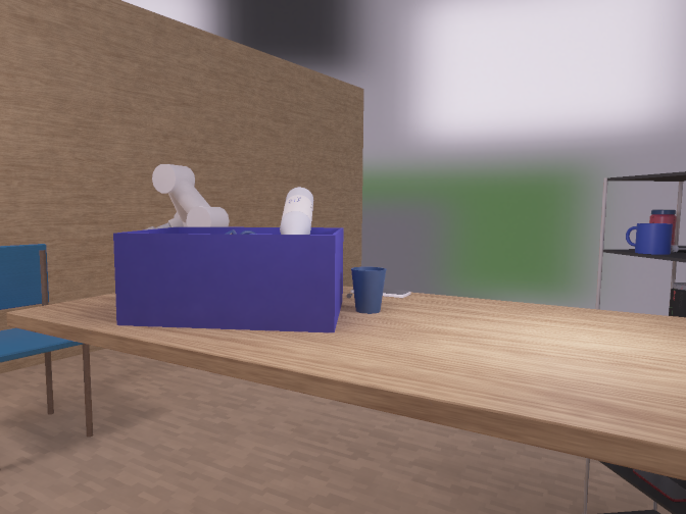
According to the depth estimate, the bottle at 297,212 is 939 millimeters from the camera.
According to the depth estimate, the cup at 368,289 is 989 millimeters from the camera.
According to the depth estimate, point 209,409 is 2425 millimeters from the camera.
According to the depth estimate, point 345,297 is 1181 millimeters from the camera.
